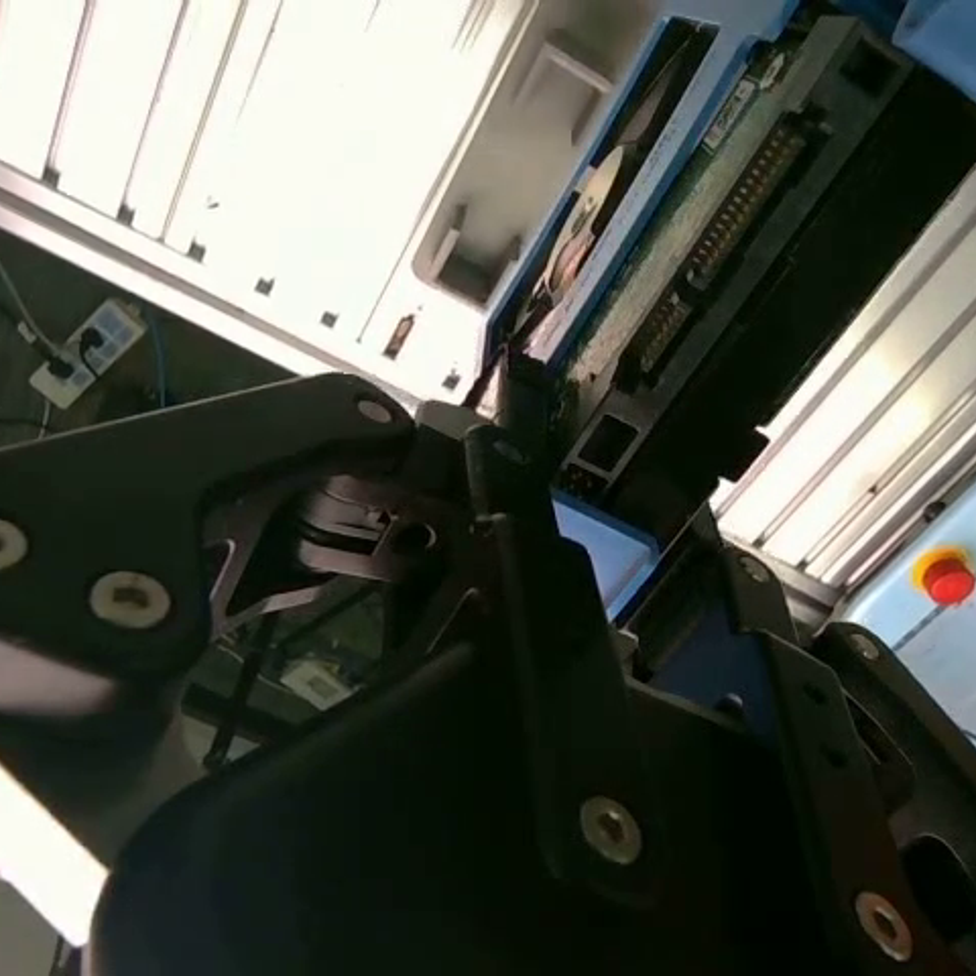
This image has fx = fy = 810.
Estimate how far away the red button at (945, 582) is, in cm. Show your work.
Actual size ≈ 3.0 cm
Endpoints: (924, 582), (974, 582)
Size in pixels = 974 - 924 = 50 px
Depth = focal length · actual size / size in pixels = 810 · 3.0 / 50 = 48.6 cm
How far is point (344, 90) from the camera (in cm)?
40.4
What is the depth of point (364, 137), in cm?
41.6
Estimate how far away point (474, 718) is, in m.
0.08
